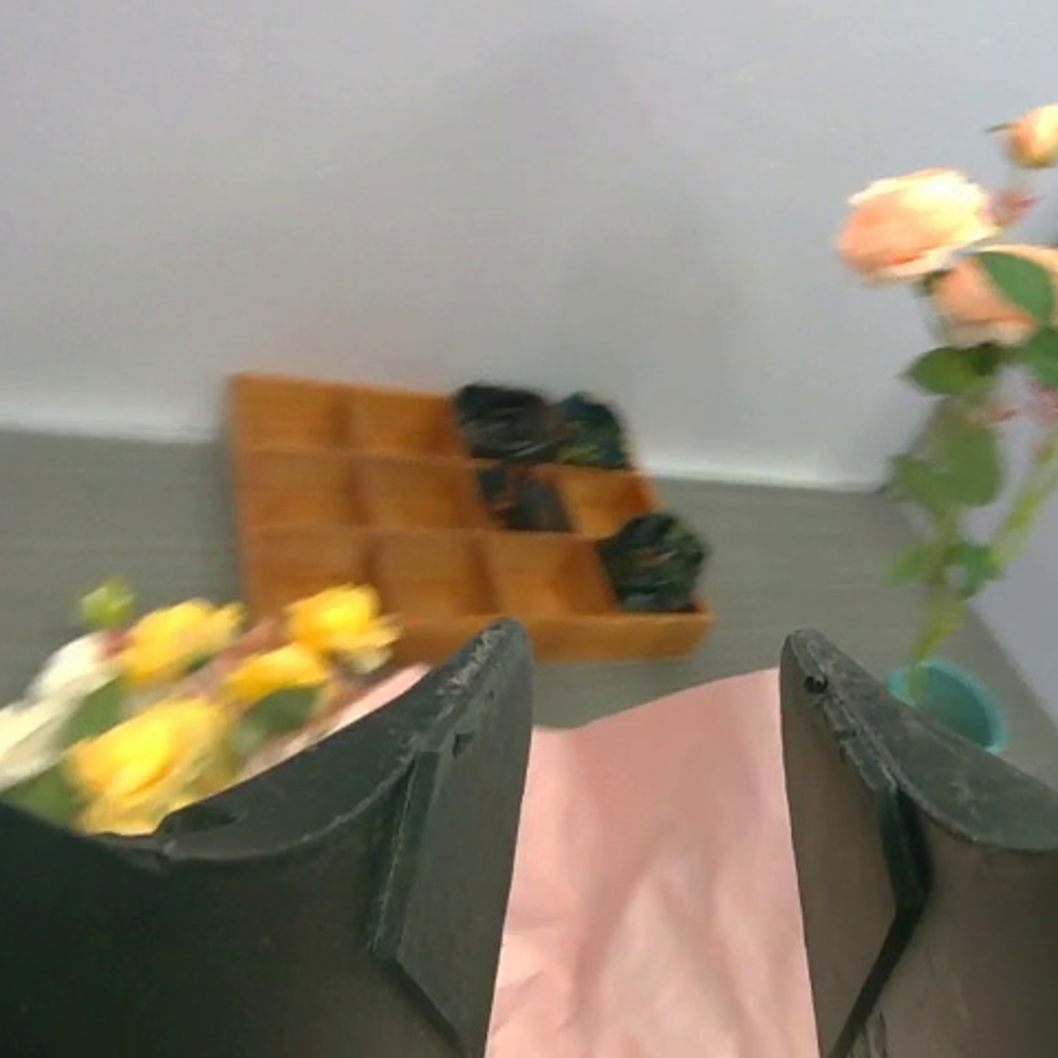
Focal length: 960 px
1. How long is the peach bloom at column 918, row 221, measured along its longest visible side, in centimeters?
about 7.8 centimeters
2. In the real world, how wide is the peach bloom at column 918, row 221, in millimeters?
about 52 millimeters
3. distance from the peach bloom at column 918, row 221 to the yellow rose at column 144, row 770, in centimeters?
about 46.5 centimeters
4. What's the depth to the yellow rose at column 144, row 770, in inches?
about 17.9 inches
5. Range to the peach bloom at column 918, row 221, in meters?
about 0.479 meters
